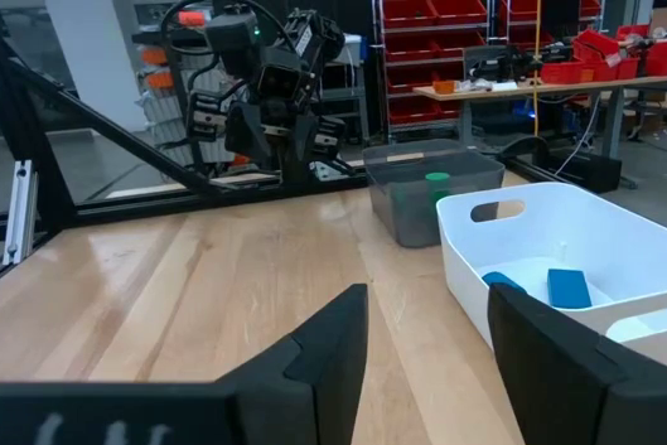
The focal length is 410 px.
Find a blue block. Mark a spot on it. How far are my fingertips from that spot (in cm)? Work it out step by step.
Where the fingertips would meet: at (427, 298), depth ≈ 10.9 cm
Blue block: at (569, 295), depth ≈ 33.4 cm
Ahead = object depth - fingertip depth = 33.4 - 10.9 = 22.5 cm
Right of the fingertips ≈ 13.9 cm
Down from the fingertips ≈ 3.7 cm
Distance = sqrt(ahead^2 + right^2 + down^2) = sqrt(22.5^2 + 13.9^2 + 3.7^2) = 26.7 cm
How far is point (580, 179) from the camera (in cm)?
274.2
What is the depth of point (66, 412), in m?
0.035
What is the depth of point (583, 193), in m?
0.368
